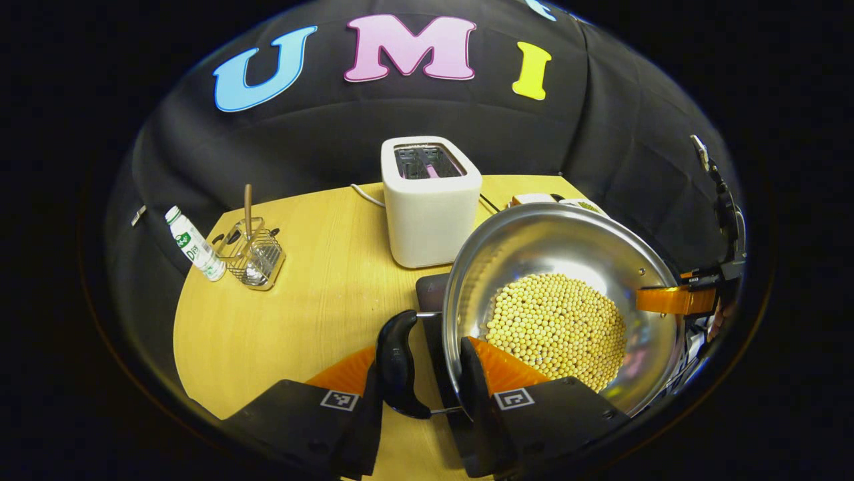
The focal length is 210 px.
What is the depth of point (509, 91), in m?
0.47
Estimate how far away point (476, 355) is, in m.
0.10
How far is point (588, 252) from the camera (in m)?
0.20
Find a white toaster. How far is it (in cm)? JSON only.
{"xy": [419, 241], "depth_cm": 28.8}
